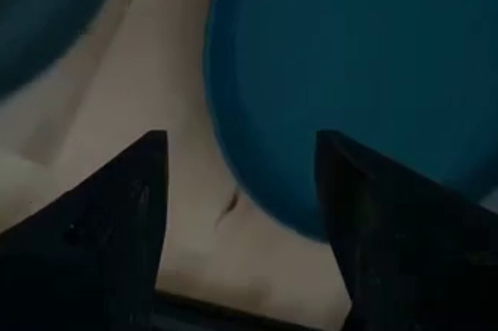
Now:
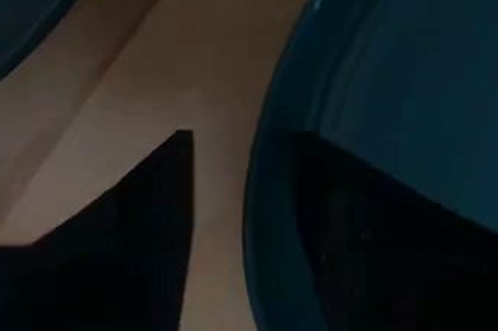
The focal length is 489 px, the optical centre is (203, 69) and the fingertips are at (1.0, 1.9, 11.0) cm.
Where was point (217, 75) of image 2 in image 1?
[169, 31]
